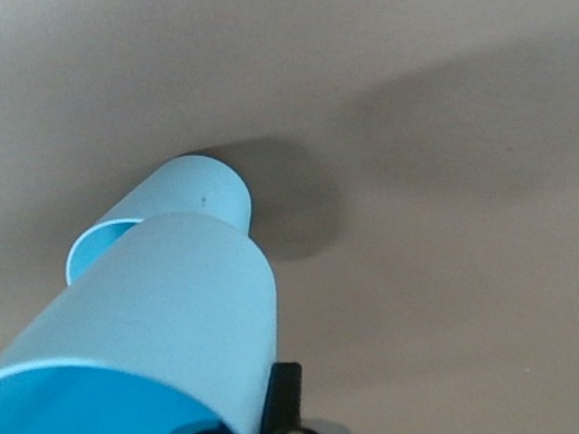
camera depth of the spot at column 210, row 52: 29.0 cm.
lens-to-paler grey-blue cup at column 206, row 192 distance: 27.2 cm.
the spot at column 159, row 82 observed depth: 30.2 cm.
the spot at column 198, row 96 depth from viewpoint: 30.4 cm.
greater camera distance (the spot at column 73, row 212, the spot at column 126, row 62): The spot at column 73, row 212.
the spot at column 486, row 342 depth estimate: 36.3 cm.
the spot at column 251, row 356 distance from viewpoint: 14.4 cm.
